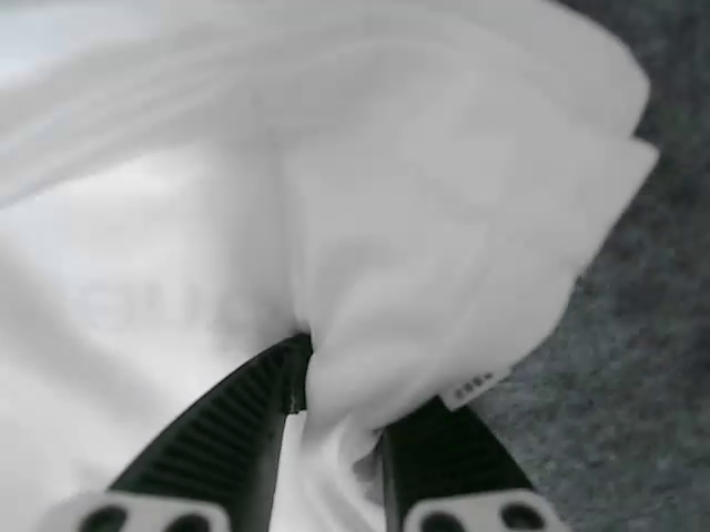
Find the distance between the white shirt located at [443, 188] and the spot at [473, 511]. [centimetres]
~7.8 centimetres.
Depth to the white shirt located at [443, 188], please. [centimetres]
~13.4 centimetres.
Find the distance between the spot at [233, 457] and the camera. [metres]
~0.116 metres.
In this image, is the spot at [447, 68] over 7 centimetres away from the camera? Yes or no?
Yes.
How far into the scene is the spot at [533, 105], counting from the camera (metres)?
~0.124 metres.
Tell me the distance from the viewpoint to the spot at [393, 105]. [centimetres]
~12.7 centimetres.
